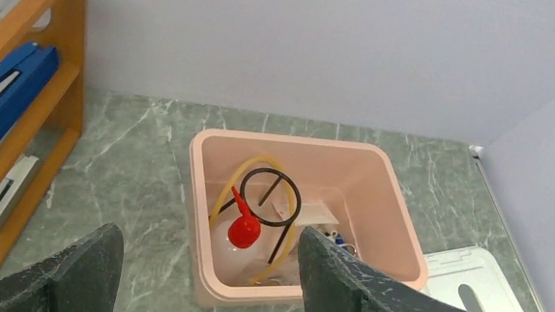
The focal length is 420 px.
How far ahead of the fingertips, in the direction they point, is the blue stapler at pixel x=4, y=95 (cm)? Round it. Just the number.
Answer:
25
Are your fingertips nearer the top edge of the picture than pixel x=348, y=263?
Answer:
yes
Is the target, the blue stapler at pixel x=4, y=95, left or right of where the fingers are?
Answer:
left
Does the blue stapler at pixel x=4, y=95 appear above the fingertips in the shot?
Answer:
yes
